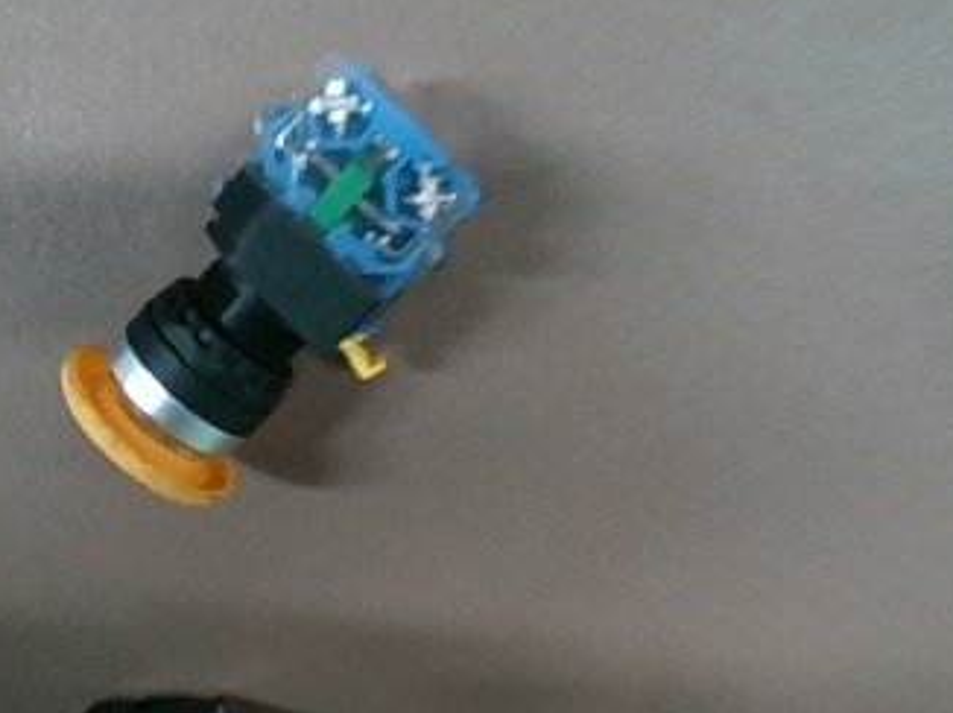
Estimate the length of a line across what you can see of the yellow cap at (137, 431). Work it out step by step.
Actual size ≈ 3.6 cm
Edge pixels: (64, 366), (217, 502)
Size in the image = √((217 − 64)² + (502 − 366)²) = 205 px
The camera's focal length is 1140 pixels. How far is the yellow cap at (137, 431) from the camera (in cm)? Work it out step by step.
Distance from the camera = focal length × actual size ÷ size in the image = 1140 × 3.6 ÷ 205 = 20.0 cm
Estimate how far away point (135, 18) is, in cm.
20.7
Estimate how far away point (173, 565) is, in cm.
23.5
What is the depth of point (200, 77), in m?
0.207
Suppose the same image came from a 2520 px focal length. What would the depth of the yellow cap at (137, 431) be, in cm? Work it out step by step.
Distance from the camera = focal length × actual size ÷ size in the image = 2520 × 3.6 ÷ 205 = 44.3 cm
